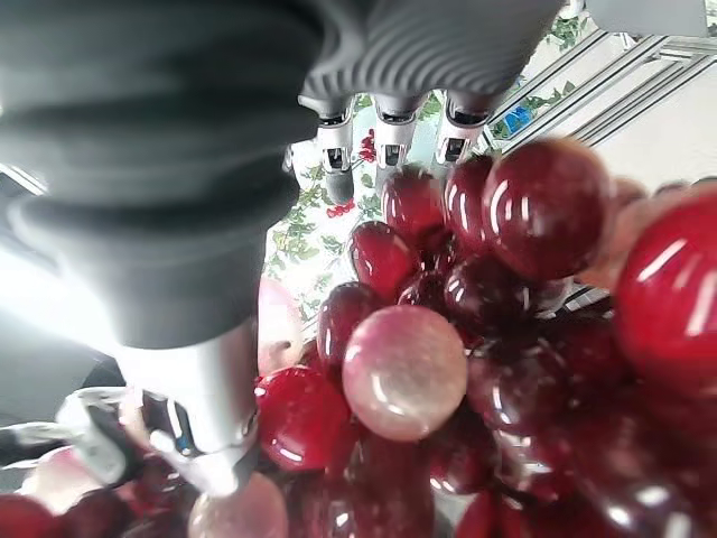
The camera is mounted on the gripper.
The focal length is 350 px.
Distance, the surface at (189, 303) to the surface at (332, 127) in cm? Tell me briefly.
Straight line: 10.2 cm.

In this image, is the surface at (239, 247) over 10 cm away from the camera? Reply YES or NO.
NO

distance camera the surface at (160, 307)
In cm, please. Tell me briefly.
Depth: 7.1 cm.

does the surface at (332, 127) exceed 30 cm in distance from the camera
Reply YES or NO.
NO

Next: depth of the surface at (464, 119) minus depth of the surface at (189, 303). In cm, please. Tell me briefly.
Looks like 5.6 cm.

If you measured straight from the surface at (464, 119) to the surface at (160, 307) with a ruler, what would you get in cm? Tell me briefly.
Looks like 11.8 cm.

Tell me if the surface at (667, 331) is farther away than the surface at (83, 517). Reply YES or NO.
NO

